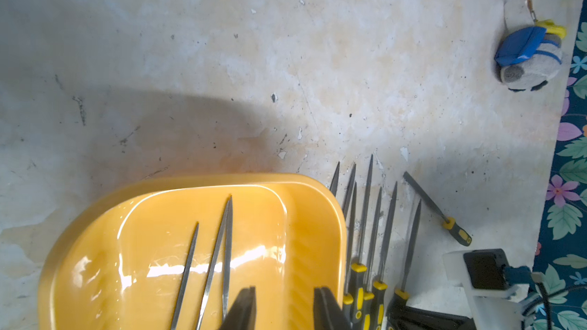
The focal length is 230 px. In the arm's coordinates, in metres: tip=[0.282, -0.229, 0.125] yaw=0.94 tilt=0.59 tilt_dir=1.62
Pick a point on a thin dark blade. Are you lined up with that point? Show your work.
Thin dark blade: pixel (410, 180)
Spot straight below the gripper: (291, 298)
Gap right in the image ≈ 0.223 m
Gap up in the image ≈ 0.010 m
Image right, in the arm's axes = (cos(yaw), sin(yaw)) = (cos(0.94), sin(0.94)) = (0.590, 0.808)
Image up, in the arm's axes = (-sin(yaw), cos(yaw)) = (-0.808, 0.590)
Move = gap right · image right + gap up · image up = 0.223 · (0.590, 0.808) + 0.010 · (-0.808, 0.590) = (0.123, 0.186) m
New position = tip + move = (0.282, -0.229) + (0.123, 0.186) = (0.405, -0.043) m
Length of the move = √(0.123² + 0.186²) = 0.223 m
Lined up (within 0.02 m)? 0.223 ≥ 0.02, so no
